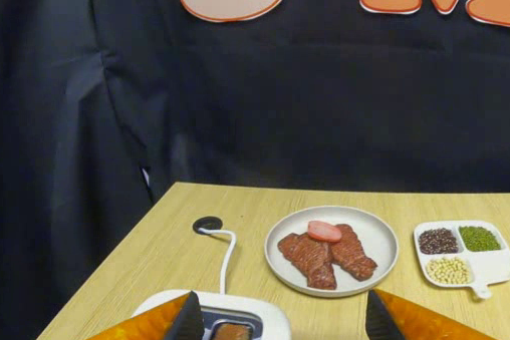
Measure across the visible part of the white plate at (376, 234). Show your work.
Actual size: about 19.7 cm
Opposite edges: (265, 251), (398, 251)
Size in pixels = 398 - 265 = 133 px
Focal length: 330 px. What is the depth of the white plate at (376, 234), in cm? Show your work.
Depth = focal length * actual size / size in pixels = 330 * 19.7 / 133 = 48.9 cm
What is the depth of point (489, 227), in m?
0.472
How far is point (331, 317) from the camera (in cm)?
36.4
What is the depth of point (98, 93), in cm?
69.9
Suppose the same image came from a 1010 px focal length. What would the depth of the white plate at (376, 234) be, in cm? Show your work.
Depth = focal length * actual size / size in pixels = 1010 * 19.7 / 133 = 149.6 cm
